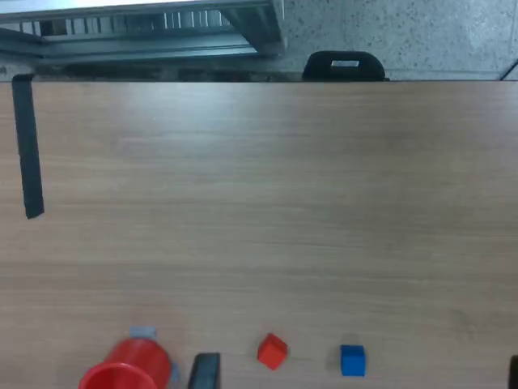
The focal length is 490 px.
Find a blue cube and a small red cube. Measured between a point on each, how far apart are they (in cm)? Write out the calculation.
Blue cube: at (353, 358), depth ≈ 56.8 cm
Small red cube: at (272, 352), depth ≈ 57.4 cm
Gap across the image ≈ 9.2 cm
Depth gap = 57.4 − 56.8 = 0.6 cm
Straight-line distance = √(gap across the image² + depth gap²) = √(9.2² + 0.6²) = 9.2 cm
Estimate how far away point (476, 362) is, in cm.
58.6
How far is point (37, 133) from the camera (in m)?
0.57
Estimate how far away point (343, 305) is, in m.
0.58
